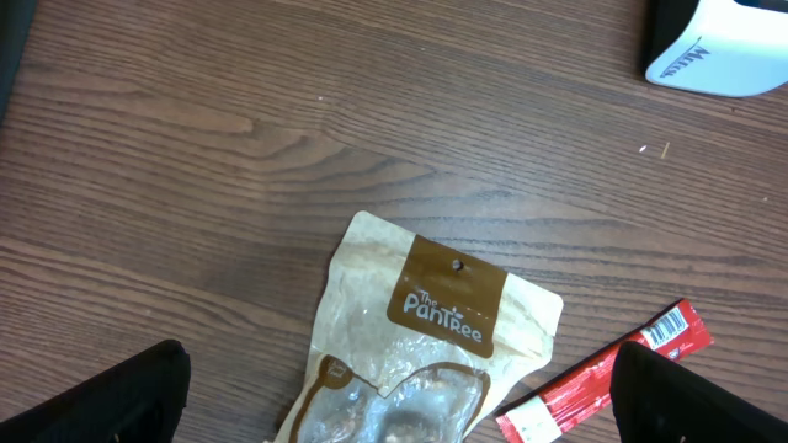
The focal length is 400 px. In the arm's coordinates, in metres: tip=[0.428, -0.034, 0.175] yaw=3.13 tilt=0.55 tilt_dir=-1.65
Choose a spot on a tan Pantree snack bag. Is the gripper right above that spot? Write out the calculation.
Tan Pantree snack bag: at (434, 332)
Going straight down, the gripper lands at: (382, 299)
Error right in the image ≈ 0.031 m
Error up in the image ≈ -0.020 m
Image right, in the arm's axes = (cos(yaw), sin(yaw)) = (cos(3.13), sin(3.13)) = (-1.000, 0.012)
Image up, in the arm's axes = (-sin(yaw), cos(yaw)) = (-0.012, -1.000)
Move = error right × image right + error up × image up = 0.031 × (-1.000, 0.012) + (-0.020) × (-0.012, -1.000) = (-0.031, 0.020) m
Target = tip + move = (0.428, -0.034) + (-0.031, 0.020) = (0.397, -0.014) m
Distance to move = √((-0.031)² + 0.020²) = 0.037 m
Lined up (within 0.02 m)? 0.037 ≥ 0.02, so no
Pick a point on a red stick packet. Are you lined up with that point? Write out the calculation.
Red stick packet: at (568, 400)
Going straight down, the gripper lands at: (382, 299)
Error right in the image ≈ 0.126 m
Error up in the image ≈ -0.069 m
Image right, in the arm's axes = (cos(yaw), sin(yaw)) = (cos(3.13), sin(3.13)) = (-1.000, 0.012)
Image up, in the arm's axes = (-sin(yaw), cos(yaw)) = (-0.012, -1.000)
Move = error right × image right + error up × image up = 0.126 × (-1.000, 0.012) + (-0.069) × (-0.012, -1.000) = (-0.125, 0.071) m
Target = tip + move = (0.428, -0.034) + (-0.125, 0.071) = (0.303, 0.037) m
Distance to move = √((-0.125)² + 0.071²) = 0.144 m
Lined up (within 0.02 m)? 0.144 ≥ 0.02, so no
